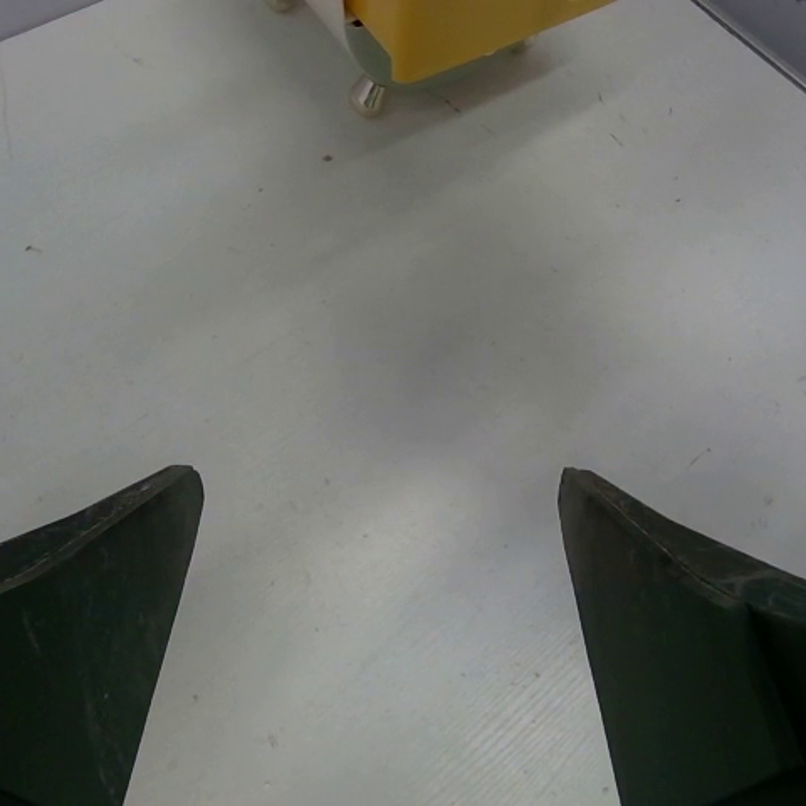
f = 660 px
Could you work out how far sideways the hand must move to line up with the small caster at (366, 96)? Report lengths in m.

Maybe 0.023 meters left.

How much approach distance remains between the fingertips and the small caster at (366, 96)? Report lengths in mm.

I'd say 406 millimeters.

